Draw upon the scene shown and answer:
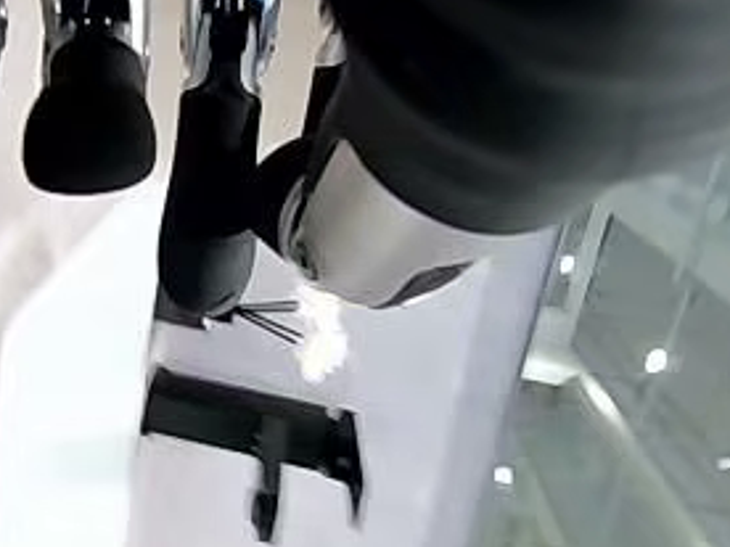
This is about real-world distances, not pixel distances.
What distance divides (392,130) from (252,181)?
55 millimetres

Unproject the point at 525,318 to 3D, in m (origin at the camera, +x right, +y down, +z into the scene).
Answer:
(0.128, 0.036, 0.708)

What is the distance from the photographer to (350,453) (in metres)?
0.632

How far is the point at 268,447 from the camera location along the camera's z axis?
602mm

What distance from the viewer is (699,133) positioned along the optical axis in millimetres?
67

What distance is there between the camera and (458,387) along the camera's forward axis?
0.723 metres

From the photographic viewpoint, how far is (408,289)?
0.350ft

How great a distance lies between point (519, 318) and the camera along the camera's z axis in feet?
2.322

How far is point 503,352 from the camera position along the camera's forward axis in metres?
0.716

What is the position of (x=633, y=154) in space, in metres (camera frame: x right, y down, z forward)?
(0.021, -0.010, 0.069)

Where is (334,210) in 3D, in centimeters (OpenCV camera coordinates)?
(-0.4, -0.7, 9.7)

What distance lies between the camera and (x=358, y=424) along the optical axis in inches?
28.61

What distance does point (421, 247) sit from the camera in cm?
9.3

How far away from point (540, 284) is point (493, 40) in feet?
2.141
